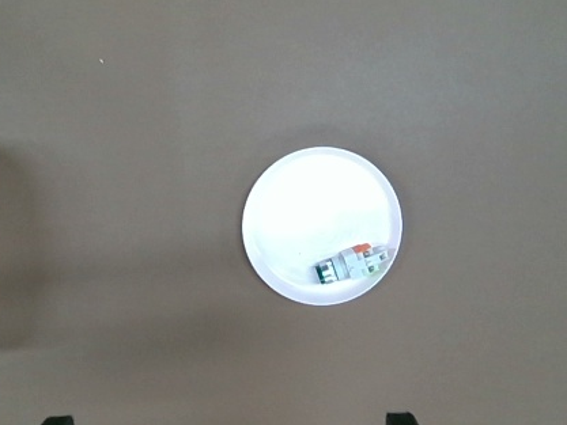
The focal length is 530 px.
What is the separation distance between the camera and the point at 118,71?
0.609 metres

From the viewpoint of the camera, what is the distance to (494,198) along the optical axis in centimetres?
62.8

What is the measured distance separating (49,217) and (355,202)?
36.6 cm

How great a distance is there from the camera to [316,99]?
0.616 meters

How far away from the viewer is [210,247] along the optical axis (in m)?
0.628

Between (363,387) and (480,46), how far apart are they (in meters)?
0.426

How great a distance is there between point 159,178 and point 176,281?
12.6 cm

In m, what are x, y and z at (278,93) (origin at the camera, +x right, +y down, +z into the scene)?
(-0.007, -0.138, 0.615)

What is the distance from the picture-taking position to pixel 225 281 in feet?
2.073

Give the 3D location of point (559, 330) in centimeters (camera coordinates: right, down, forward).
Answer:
(33.6, 14.4, 64.4)

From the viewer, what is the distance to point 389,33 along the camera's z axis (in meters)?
0.610

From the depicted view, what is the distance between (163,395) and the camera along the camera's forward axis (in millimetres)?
643

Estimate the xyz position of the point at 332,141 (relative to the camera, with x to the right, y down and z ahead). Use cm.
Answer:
(5.6, -8.2, 62.0)

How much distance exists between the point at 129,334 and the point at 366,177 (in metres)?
0.344

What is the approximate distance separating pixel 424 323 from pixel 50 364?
1.524 feet

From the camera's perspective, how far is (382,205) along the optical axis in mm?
622

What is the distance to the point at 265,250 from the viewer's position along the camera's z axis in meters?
0.625

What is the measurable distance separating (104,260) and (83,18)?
28.3 centimetres
